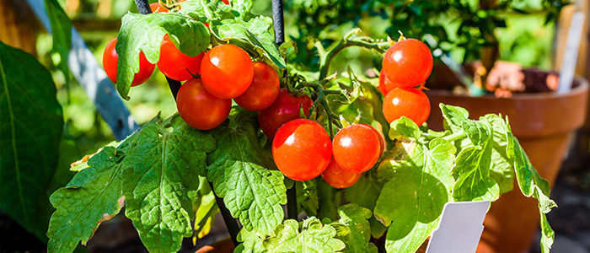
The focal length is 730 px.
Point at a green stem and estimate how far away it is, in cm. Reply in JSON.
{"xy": [344, 45], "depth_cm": 42.4}
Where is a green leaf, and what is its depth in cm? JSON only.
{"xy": [247, 176], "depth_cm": 36.9}
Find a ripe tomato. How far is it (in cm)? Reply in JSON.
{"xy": [302, 149], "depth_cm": 34.7}
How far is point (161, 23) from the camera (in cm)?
33.2
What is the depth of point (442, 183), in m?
0.39
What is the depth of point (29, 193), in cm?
50.4
